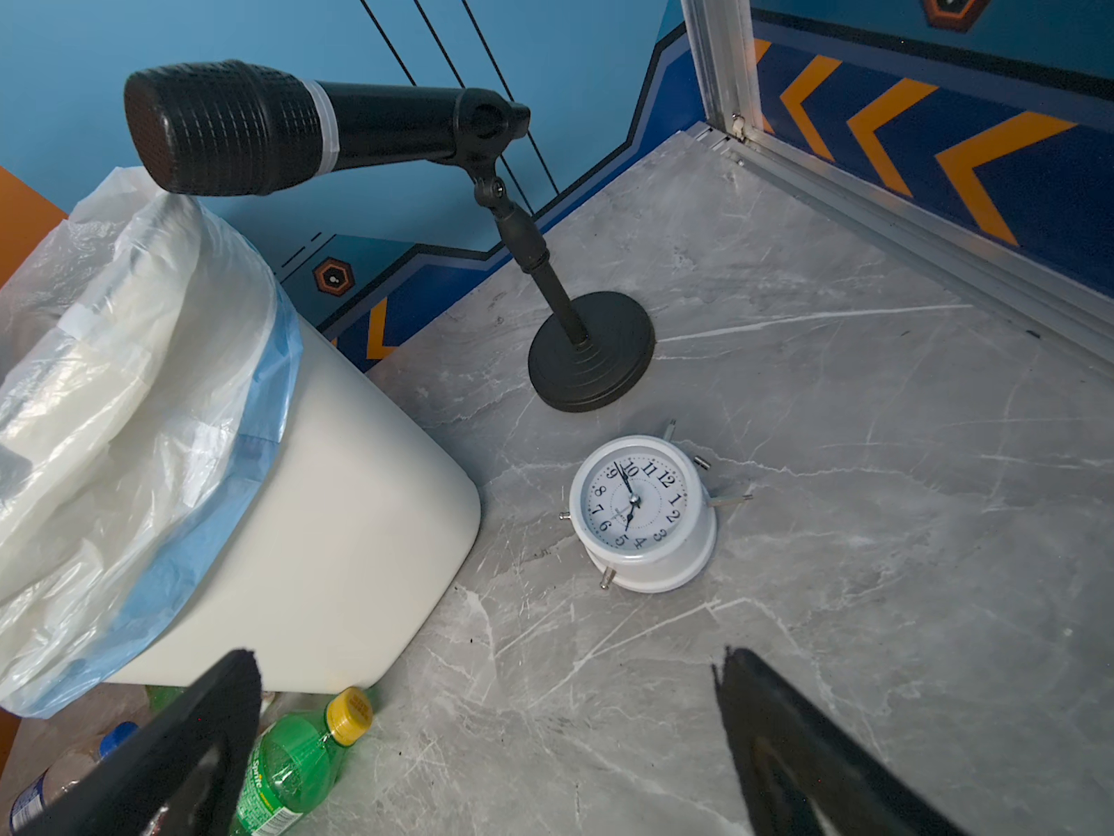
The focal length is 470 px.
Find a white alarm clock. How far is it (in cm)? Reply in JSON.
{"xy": [640, 512], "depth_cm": 29.2}
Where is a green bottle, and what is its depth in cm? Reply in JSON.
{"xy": [296, 759], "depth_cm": 32.2}
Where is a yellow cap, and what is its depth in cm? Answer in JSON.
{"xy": [347, 709], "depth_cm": 32.8}
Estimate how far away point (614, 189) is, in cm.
52.0
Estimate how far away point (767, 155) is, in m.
0.448
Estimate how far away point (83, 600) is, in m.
0.187
